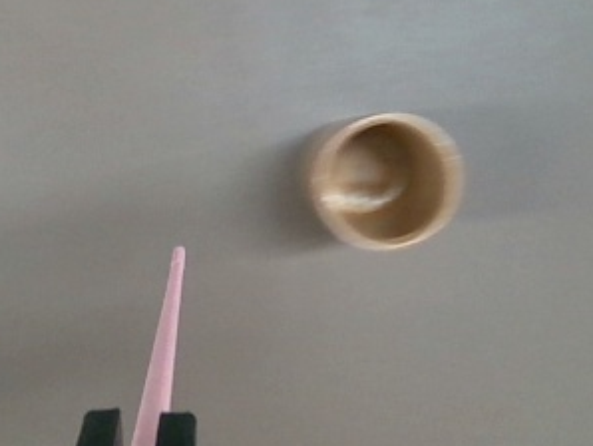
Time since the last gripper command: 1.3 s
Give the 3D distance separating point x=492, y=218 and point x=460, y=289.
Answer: 5.8 cm
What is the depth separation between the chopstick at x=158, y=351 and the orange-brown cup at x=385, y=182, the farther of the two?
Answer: 35.6 cm
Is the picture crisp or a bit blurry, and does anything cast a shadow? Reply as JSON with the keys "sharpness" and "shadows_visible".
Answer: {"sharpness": "a bit blurry", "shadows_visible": true}
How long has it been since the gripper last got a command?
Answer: It has been 1.3 s since the last gripper command.
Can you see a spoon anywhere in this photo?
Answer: No, there is no spoon in view.
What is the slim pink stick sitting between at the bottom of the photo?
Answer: Two black gripper fingertips
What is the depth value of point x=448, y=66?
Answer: 56.8 cm
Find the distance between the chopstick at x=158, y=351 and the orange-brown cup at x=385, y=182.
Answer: 37.5 cm
